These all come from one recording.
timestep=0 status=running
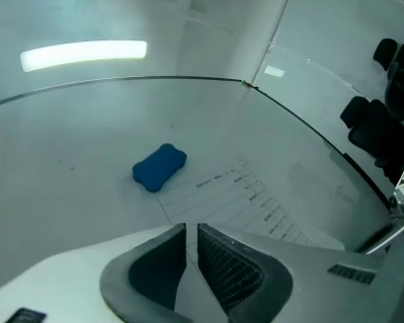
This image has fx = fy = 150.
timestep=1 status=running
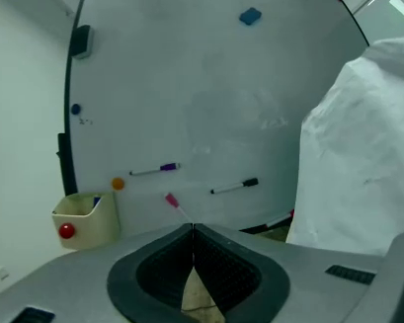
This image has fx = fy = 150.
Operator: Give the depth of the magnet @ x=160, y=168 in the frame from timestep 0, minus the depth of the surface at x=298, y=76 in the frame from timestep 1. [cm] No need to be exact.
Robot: -14 centimetres
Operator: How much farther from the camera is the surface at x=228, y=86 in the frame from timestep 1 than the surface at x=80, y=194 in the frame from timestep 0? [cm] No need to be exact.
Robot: 19 centimetres
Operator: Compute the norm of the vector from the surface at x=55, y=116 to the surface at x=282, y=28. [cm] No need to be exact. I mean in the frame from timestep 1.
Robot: 74 centimetres
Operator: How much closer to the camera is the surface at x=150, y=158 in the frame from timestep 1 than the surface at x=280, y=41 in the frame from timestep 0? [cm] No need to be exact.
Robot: 38 centimetres
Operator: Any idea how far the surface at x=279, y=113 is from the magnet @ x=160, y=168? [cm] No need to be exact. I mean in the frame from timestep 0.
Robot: 58 centimetres
